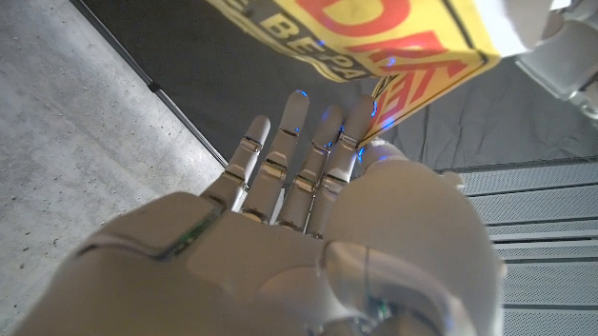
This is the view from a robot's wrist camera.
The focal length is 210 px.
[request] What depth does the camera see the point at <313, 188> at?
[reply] I'd estimate 12.6 centimeters.
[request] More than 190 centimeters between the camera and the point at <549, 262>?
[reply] Nope.
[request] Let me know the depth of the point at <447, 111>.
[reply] 59.6 centimeters.
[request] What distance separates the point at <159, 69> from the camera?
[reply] 63.5 centimeters, roughly.
